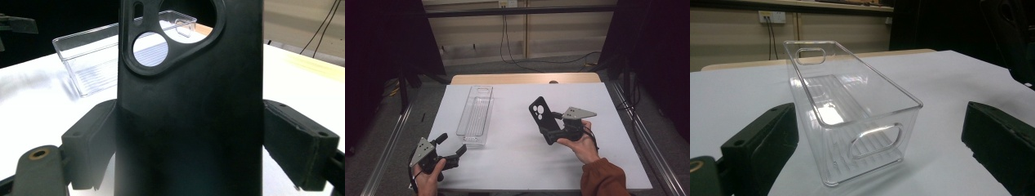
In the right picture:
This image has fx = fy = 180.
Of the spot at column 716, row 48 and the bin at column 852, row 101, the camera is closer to the bin at column 852, row 101.
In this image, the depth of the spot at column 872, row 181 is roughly 7.0in.
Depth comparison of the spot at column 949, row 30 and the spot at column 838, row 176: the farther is the spot at column 949, row 30.
